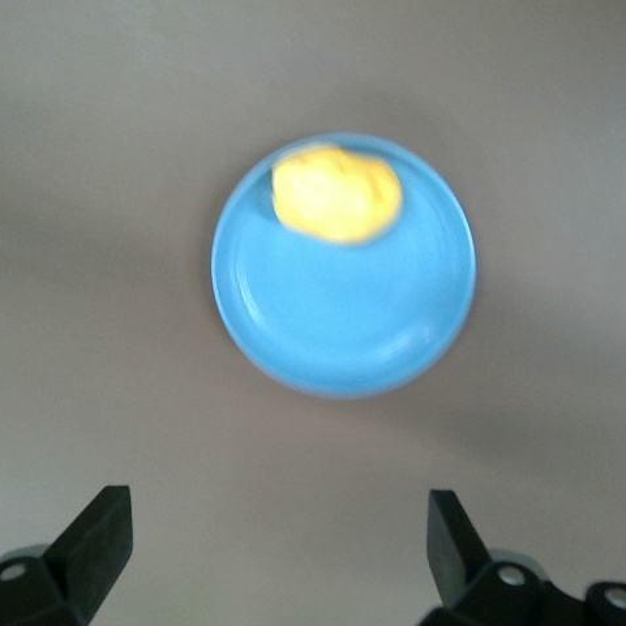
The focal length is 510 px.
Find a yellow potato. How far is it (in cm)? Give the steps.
Pixel: (338, 196)
Edge pixels: (274, 194), (401, 194)
Apparent size = 401 - 274 = 127 px
Real size ≈ 8.7 cm
Distance = focal length × real size / apparent size = 510 × 8.7 / 127 = 34.9 cm
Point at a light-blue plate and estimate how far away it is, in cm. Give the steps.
Pixel: (335, 320)
Edge pixels: (211, 266), (475, 266)
Apparent size = 475 - 211 = 264 px
Real size ≈ 19.9 cm
Distance = focal length × real size / apparent size = 510 × 19.9 / 264 = 38.4 cm
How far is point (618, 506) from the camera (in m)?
0.455
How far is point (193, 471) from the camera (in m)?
0.464
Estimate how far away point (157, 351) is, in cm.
43.0
